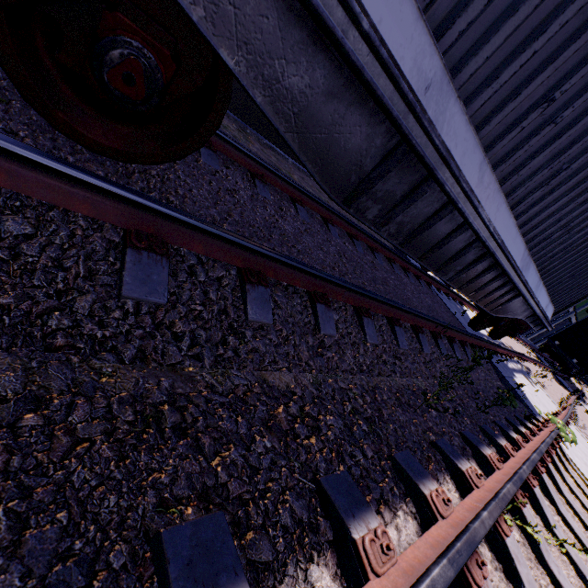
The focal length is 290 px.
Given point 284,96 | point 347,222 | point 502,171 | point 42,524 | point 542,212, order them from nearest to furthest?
point 42,524 < point 284,96 < point 502,171 < point 542,212 < point 347,222

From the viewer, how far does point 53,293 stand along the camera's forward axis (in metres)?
1.25

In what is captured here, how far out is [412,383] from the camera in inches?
131

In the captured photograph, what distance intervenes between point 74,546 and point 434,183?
2683mm

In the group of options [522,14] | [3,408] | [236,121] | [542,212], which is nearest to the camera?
[3,408]

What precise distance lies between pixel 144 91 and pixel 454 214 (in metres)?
2.58

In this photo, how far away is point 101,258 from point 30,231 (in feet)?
0.93

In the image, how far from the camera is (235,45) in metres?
1.26

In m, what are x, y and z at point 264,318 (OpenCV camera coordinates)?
(-0.21, 0.17, 2.07)

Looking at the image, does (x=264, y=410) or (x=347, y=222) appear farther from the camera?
(x=347, y=222)

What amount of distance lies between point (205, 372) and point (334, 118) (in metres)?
1.57

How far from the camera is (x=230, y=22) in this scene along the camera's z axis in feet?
3.93

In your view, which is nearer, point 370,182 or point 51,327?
point 51,327

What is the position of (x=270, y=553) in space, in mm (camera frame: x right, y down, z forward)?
(-87, 963, 1091)

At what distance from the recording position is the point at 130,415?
3.82 feet

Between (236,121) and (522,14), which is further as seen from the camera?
(236,121)

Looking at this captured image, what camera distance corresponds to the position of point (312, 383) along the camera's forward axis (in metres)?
2.12

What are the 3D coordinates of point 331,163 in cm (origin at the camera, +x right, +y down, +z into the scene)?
(24, -83, 186)

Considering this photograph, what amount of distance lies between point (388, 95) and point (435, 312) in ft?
18.5

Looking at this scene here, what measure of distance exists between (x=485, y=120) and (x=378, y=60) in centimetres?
126

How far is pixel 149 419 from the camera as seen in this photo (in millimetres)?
1213

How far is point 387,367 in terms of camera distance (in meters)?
3.09

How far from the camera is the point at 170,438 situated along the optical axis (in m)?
1.20
